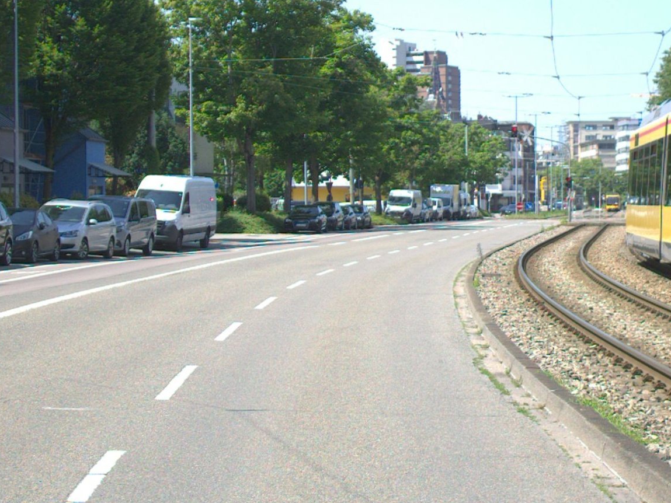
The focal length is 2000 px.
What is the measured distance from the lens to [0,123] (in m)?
68.8

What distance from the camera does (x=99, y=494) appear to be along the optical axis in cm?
1041

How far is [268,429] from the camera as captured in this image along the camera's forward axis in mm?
13253

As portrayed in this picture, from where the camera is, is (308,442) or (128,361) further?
(128,361)

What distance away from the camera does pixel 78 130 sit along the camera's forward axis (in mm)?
75400

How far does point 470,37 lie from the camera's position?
53.2 metres

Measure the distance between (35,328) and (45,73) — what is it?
44.8 metres

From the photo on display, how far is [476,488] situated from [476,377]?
6.57m

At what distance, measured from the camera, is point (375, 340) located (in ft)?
69.3

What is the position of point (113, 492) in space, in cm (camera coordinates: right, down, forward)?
(-114, 123, 1033)

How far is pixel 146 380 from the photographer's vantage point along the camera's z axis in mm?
16385

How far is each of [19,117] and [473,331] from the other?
49.1m

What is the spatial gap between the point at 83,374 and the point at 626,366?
4.89m

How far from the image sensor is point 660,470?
1057cm

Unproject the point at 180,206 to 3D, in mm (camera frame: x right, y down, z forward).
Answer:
(-5473, -1583, 70889)

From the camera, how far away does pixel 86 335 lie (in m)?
21.3

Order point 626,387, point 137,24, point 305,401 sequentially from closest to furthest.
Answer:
point 305,401
point 626,387
point 137,24

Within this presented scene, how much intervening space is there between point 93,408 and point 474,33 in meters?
39.8

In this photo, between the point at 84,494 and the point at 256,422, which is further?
the point at 256,422

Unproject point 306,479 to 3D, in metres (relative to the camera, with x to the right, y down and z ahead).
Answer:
(-0.16, 1.24, 10.95)

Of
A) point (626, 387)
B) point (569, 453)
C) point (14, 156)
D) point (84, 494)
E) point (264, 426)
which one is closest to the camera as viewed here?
point (84, 494)

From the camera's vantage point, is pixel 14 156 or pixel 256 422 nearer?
pixel 256 422

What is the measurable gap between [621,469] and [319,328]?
38.1 feet
